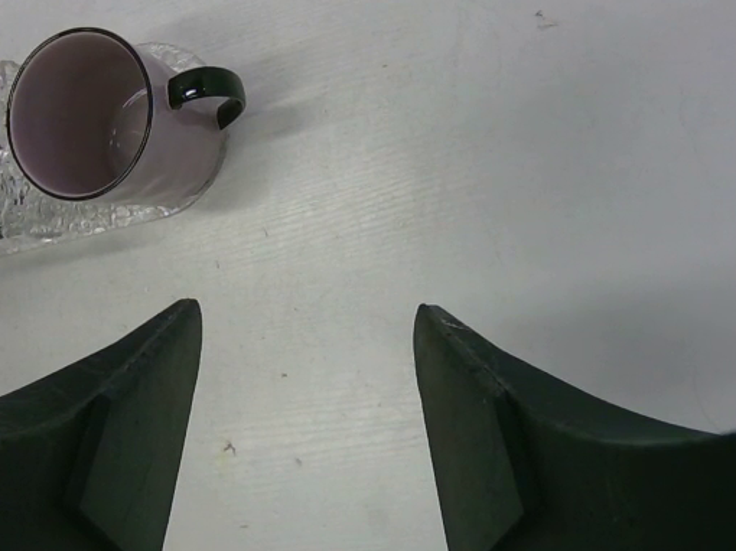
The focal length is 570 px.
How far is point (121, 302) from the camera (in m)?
0.381
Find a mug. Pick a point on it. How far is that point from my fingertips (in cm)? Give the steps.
Where the fingertips would meet: pixel (304, 315), depth ≈ 14.9 cm
Mug: pixel (103, 130), depth ≈ 35.9 cm
Forward = object depth − fingertip depth = 35.9 − 14.9 = 21.0 cm
Right of the fingertips ≈ -13.2 cm
Down from the fingertips ≈ -9.0 cm
Straight-line distance = √(forward² + right² + down²) = √(21.0² + (-13.2)² + (-9.0)²) = 26.4 cm
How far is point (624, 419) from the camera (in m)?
0.075
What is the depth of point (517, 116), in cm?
31.1
